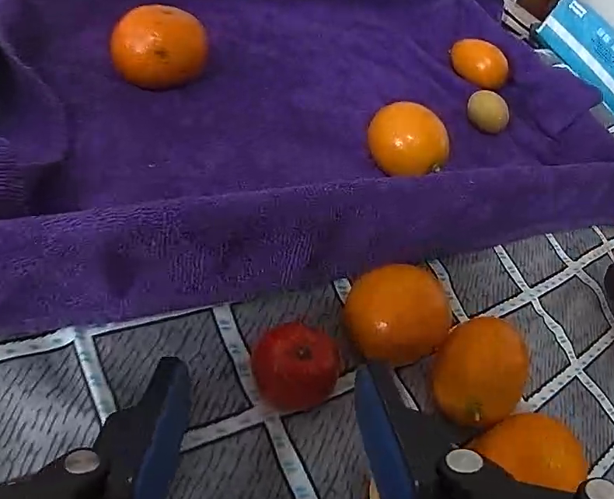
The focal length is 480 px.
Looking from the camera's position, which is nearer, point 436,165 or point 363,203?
point 363,203

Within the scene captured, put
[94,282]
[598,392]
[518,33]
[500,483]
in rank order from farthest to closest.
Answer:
[518,33] > [598,392] > [94,282] > [500,483]

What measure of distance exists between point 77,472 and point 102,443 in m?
0.01

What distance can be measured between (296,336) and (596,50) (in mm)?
400

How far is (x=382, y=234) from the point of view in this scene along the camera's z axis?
5.89 inches

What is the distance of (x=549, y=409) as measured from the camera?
0.15 metres

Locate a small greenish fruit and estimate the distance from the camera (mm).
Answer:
[488,111], 238 mm

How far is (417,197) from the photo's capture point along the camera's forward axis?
14.8cm

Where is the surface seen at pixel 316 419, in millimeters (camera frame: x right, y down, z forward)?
(3, 47, 127)

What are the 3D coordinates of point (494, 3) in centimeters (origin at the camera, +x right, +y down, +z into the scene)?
(16.2, -20.6, 34.3)

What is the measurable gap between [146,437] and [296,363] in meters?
0.05

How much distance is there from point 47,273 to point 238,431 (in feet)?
0.20

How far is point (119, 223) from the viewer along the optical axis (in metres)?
0.10

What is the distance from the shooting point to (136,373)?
0.12 metres

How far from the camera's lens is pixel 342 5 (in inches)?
11.47

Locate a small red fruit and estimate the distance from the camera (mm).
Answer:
(296, 377), 118 mm

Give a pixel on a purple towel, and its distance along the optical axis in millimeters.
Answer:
(202, 246), 119 millimeters

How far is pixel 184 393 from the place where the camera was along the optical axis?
106mm

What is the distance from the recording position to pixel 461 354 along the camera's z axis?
129mm

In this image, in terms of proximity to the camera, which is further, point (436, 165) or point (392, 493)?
point (436, 165)
